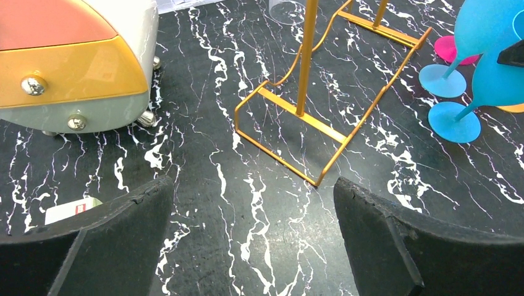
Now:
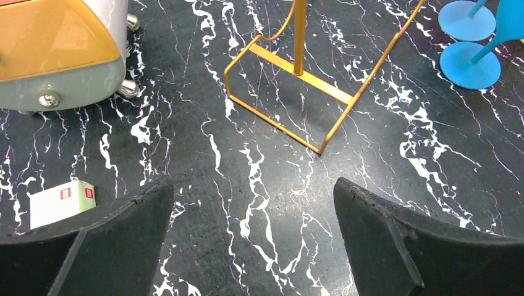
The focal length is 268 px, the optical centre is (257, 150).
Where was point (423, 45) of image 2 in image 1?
[407, 98]
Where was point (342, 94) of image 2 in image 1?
[337, 134]
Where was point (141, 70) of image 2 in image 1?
[158, 103]
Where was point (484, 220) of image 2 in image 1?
hidden
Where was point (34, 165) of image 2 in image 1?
[50, 182]
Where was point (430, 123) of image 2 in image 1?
[414, 164]
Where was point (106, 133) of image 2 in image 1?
[121, 157]
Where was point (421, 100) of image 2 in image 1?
[406, 144]
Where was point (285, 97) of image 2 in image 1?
[287, 135]
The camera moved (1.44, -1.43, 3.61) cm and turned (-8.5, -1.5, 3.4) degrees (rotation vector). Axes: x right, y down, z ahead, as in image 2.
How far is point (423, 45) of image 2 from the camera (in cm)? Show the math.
In image 1: (407, 98)
Lens distortion: small
With the camera's turn undone = (407, 98) rotated by (8.5, 1.5, -3.4) degrees = (419, 44)
Disparity in x = 419 - 423 = -4 px, too small to triangulate
Estimated depth ~ 37.2 cm
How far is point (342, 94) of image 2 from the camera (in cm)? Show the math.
In image 1: (337, 134)
Lens distortion: small
With the camera's turn undone = (337, 134) rotated by (8.5, 1.5, -3.4) degrees = (344, 88)
Disparity in y = 88 - 94 = -6 px, too small to triangulate
Estimated depth ~ 30.2 cm
